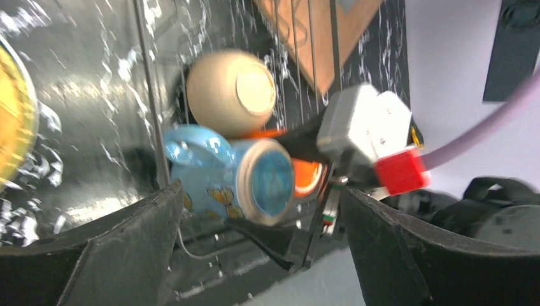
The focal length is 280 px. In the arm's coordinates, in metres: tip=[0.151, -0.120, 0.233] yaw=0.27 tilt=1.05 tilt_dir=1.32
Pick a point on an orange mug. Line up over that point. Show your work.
Orange mug: pixel (308, 170)
Spot straight below the gripper: (135, 167)
Gap right in the image ≈ 0.171 m
Gap up in the image ≈ -0.005 m
Image right, in the arm's axes = (cos(yaw), sin(yaw)) = (cos(0.27), sin(0.27)) = (0.964, 0.267)
Image up, in the arm's axes = (-sin(yaw), cos(yaw)) = (-0.267, 0.964)
Move = gap right * image right + gap up * image up = 0.171 * (0.964, 0.267) + (-0.005) * (-0.267, 0.964) = (0.166, 0.041) m
Target = tip + move = (0.151, -0.120) + (0.166, 0.041) = (0.317, -0.079) m
Length of the move = sqrt(0.166^2 + 0.041^2) = 0.171 m
Lined up before moving (within 0.02 m)? 0.171 >= 0.02, so no
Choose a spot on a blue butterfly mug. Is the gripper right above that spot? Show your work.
Blue butterfly mug: pixel (235, 174)
Spot straight below the gripper: (135, 167)
Gap right in the image ≈ 0.041 m
Gap up in the image ≈ -0.001 m
Image right, in the arm's axes = (cos(yaw), sin(yaw)) = (cos(0.27), sin(0.27)) = (0.964, 0.267)
Image up, in the arm's axes = (-sin(yaw), cos(yaw)) = (-0.267, 0.964)
Move = gap right * image right + gap up * image up = 0.041 * (0.964, 0.267) + (-0.001) * (-0.267, 0.964) = (0.040, 0.010) m
Target = tip + move = (0.151, -0.120) + (0.040, 0.010) = (0.191, -0.110) m
Length of the move = sqrt(0.040^2 + 0.010^2) = 0.041 m
Lined up (within 0.02 m)? 0.041 >= 0.02, so no
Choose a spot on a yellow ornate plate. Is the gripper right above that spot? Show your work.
Yellow ornate plate: pixel (17, 94)
Spot straight below the gripper: (135, 167)
Gap right in the image ≈ -0.101 m
Gap up in the image ≈ 0.069 m
Image right, in the arm's axes = (cos(yaw), sin(yaw)) = (cos(0.27), sin(0.27)) = (0.964, 0.267)
Image up, in the arm's axes = (-sin(yaw), cos(yaw)) = (-0.267, 0.964)
Move = gap right * image right + gap up * image up = -0.101 * (0.964, 0.267) + 0.069 * (-0.267, 0.964) = (-0.116, 0.040) m
Target = tip + move = (0.151, -0.120) + (-0.116, 0.040) = (0.035, -0.080) m
Length of the move = sqrt((-0.116)^2 + 0.040^2) = 0.123 m
Lined up (within 0.02 m)? 0.123 >= 0.02, so no
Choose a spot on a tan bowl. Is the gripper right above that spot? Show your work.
Tan bowl: pixel (231, 85)
Spot straight below the gripper: (135, 167)
Gap right in the image ≈ 0.076 m
Gap up in the image ≈ 0.091 m
Image right, in the arm's axes = (cos(yaw), sin(yaw)) = (cos(0.27), sin(0.27)) = (0.964, 0.267)
Image up, in the arm's axes = (-sin(yaw), cos(yaw)) = (-0.267, 0.964)
Move = gap right * image right + gap up * image up = 0.076 * (0.964, 0.267) + 0.091 * (-0.267, 0.964) = (0.049, 0.108) m
Target = tip + move = (0.151, -0.120) + (0.049, 0.108) = (0.200, -0.012) m
Length of the move = sqrt(0.049^2 + 0.108^2) = 0.119 m
Lined up (within 0.02 m)? 0.119 >= 0.02, so no
